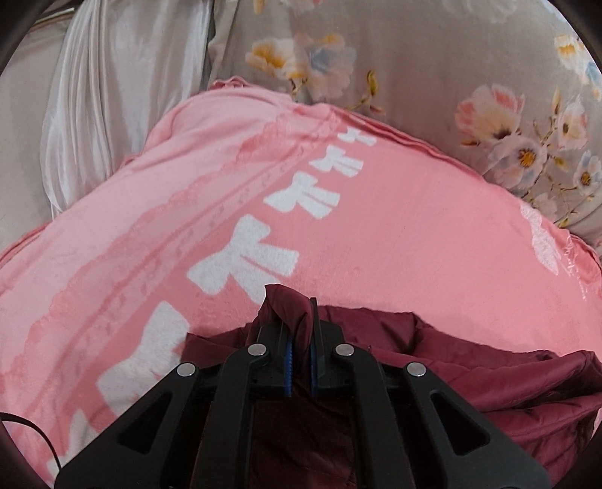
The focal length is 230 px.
Query: Camera distance of the spot at [219, 80]?
Result: 0.485 m
Query: Where along the depth axis is the pink blanket located at [395, 233], counting from the camera?
Result: 0.299 m
Query: I'm trying to figure out if the spot at [274, 269] or the spot at [267, 158] is closer to the camera. Which?
Result: The spot at [274, 269]
